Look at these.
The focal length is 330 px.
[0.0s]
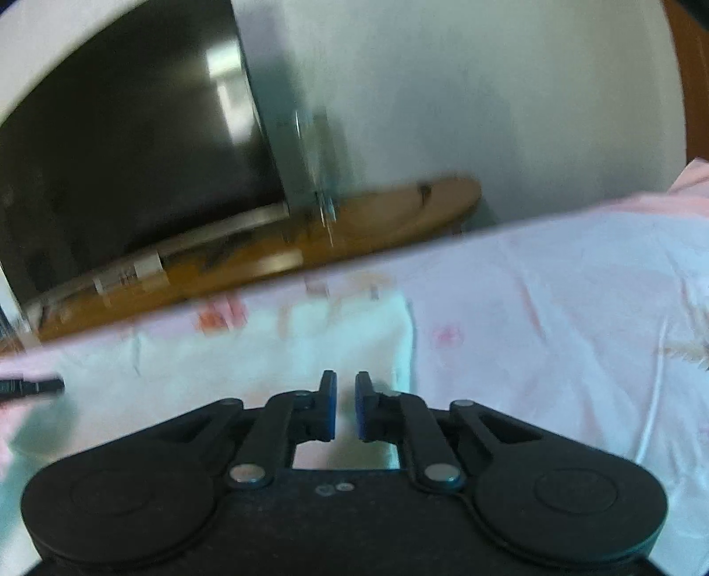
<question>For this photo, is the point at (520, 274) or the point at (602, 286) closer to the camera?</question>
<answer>point at (602, 286)</answer>
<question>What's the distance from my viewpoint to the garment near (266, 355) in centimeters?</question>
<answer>24.9</answer>
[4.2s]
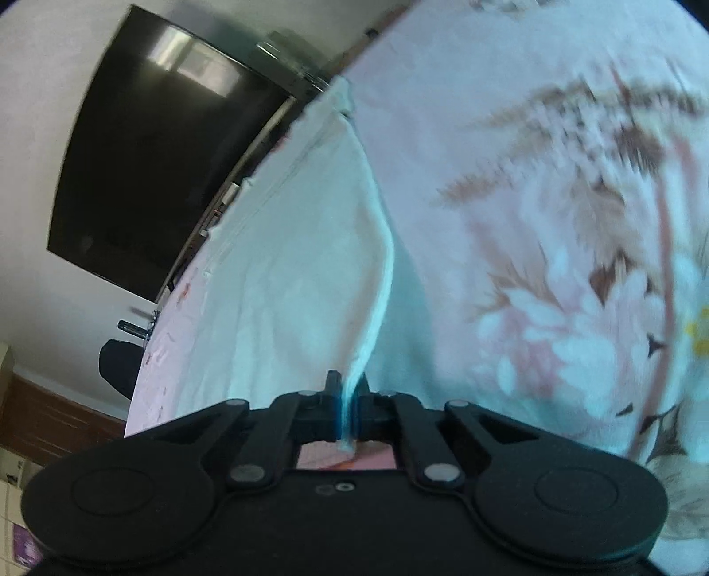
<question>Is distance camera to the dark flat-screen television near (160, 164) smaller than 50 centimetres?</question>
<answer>nope</answer>
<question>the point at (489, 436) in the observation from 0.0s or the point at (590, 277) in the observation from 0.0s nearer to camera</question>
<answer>point at (489, 436) in the observation from 0.0s</answer>
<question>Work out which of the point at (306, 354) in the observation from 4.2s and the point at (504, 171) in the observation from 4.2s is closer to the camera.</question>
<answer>point at (504, 171) in the observation from 4.2s</answer>
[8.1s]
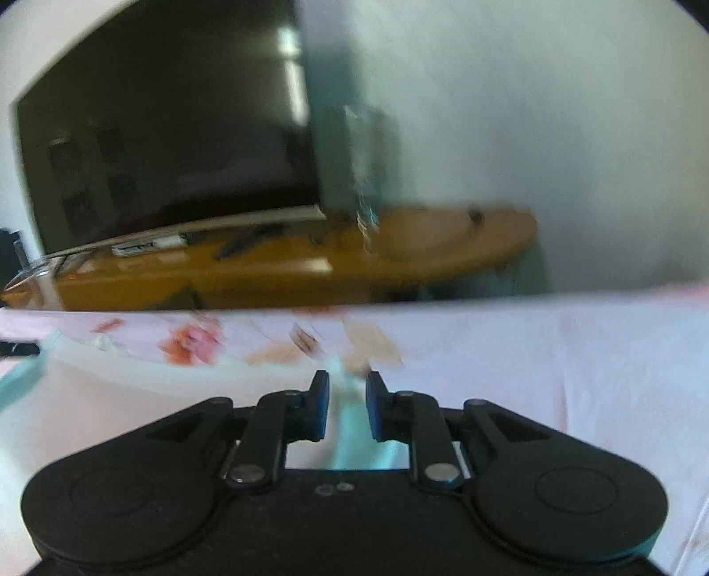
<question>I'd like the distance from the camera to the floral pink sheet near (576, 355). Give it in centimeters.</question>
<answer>19.9</answer>
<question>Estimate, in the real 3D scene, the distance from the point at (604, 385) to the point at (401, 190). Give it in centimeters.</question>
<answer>79.9</answer>
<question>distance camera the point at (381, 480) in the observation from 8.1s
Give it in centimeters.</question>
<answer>5.7</answer>
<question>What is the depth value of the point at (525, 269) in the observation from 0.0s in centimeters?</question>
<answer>27.2</answer>
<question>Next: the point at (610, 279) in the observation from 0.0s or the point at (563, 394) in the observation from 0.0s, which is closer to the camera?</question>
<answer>point at (563, 394) in the observation from 0.0s</answer>
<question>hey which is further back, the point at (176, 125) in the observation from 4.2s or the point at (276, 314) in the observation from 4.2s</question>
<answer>point at (176, 125) in the observation from 4.2s</answer>
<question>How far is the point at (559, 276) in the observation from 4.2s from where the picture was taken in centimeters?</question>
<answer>11.4</answer>
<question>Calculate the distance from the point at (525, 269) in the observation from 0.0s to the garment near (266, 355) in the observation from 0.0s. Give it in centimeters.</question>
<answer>23.7</answer>
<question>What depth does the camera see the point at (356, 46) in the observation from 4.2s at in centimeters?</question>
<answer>92.7</answer>
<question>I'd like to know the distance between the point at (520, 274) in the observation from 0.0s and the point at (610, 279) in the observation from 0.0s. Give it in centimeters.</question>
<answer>8.9</answer>
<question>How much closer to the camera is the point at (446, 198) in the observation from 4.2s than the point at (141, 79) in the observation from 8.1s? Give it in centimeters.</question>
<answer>38.4</answer>
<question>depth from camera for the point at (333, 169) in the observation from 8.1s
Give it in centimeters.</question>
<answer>77.5</answer>
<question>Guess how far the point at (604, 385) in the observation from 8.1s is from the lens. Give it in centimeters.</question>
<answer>16.8</answer>
